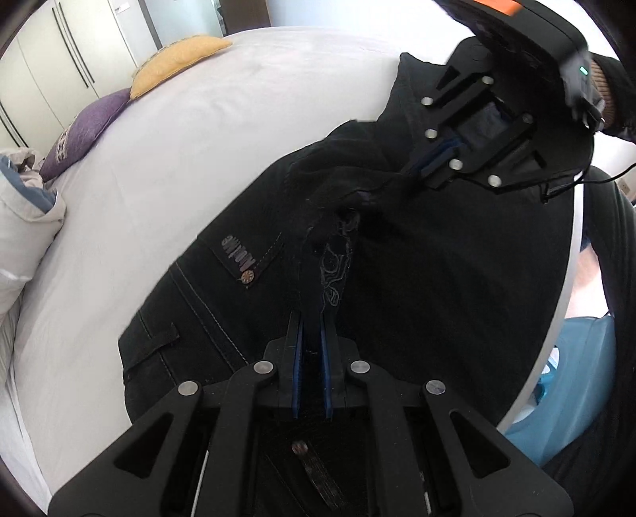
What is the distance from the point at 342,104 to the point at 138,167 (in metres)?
0.389

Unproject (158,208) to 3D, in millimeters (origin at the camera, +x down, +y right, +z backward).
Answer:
(-70, -217, -291)

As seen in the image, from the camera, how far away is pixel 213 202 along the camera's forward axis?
0.914 feet

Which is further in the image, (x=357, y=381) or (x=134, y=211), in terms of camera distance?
(x=134, y=211)

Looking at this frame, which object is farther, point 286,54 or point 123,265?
point 286,54

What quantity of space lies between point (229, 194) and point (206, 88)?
461 millimetres

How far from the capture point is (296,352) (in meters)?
0.091

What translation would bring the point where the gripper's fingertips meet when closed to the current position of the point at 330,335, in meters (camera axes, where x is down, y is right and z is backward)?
(-0.003, 0.008, 0.032)

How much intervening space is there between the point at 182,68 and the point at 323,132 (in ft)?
2.796

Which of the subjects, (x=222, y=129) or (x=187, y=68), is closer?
(x=222, y=129)

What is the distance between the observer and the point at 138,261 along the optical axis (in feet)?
0.834

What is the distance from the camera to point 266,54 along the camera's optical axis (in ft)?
1.848

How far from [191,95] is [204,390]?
693mm

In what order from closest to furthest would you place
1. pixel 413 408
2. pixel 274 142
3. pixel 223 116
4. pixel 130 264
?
pixel 413 408, pixel 130 264, pixel 274 142, pixel 223 116

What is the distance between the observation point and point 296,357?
0.292ft

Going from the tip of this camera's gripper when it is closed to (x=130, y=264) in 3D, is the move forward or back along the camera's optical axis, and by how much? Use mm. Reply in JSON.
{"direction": "forward", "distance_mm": 124}

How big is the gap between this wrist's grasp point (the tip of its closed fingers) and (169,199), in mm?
286

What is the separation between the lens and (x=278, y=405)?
0.063m

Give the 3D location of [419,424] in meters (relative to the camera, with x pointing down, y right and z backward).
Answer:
(0.053, 0.034, -0.060)

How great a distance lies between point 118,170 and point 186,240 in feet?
1.091

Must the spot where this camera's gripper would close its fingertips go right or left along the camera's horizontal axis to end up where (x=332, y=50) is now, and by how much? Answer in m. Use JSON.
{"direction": "right", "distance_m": 0.057}

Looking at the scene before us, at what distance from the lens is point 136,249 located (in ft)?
0.864

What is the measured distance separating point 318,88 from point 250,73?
9.88 inches

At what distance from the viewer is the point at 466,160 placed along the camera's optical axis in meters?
0.120

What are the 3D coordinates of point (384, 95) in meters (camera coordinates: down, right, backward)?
(-0.297, 0.129, -0.360)

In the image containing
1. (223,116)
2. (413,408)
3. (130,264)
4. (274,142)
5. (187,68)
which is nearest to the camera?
(413,408)

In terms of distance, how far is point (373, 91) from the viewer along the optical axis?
0.368 meters
